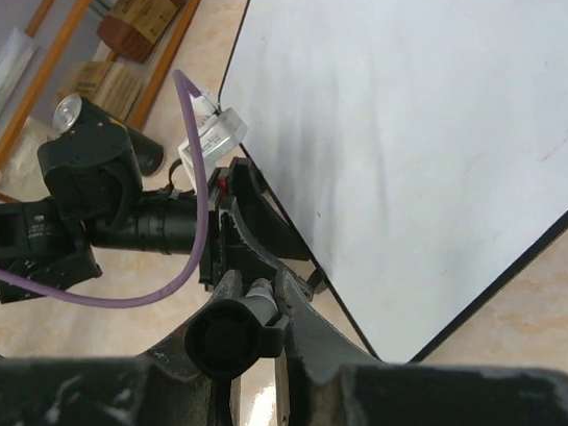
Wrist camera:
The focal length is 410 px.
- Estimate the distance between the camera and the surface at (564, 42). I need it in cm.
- Approximately 21.6 cm.
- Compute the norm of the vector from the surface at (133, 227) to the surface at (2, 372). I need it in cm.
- Approximately 33.4 cm.
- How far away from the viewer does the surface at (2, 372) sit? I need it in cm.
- Approximately 3.2 cm.
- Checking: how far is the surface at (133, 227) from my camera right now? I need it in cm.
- Approximately 34.9 cm.
